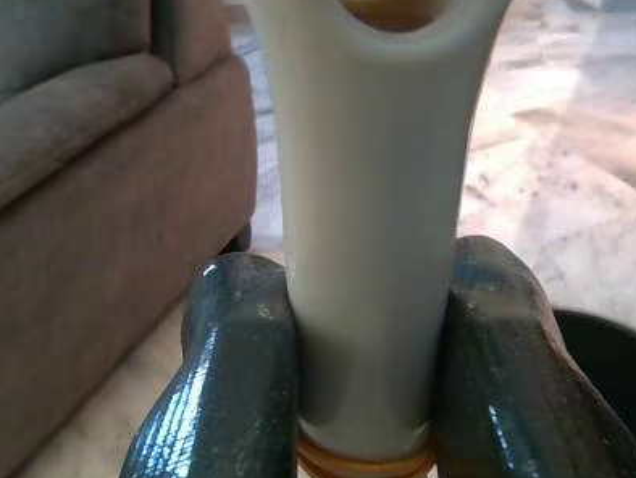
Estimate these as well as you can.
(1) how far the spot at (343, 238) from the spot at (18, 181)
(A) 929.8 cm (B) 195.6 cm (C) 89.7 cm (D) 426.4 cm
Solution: C
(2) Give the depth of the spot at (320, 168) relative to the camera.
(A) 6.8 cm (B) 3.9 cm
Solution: A
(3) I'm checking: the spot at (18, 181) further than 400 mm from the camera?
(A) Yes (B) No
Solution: A
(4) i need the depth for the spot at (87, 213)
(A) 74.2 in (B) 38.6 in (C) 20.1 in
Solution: B
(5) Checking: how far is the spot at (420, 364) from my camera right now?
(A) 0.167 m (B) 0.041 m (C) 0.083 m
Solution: C
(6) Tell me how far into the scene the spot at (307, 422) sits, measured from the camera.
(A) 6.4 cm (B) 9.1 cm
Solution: B
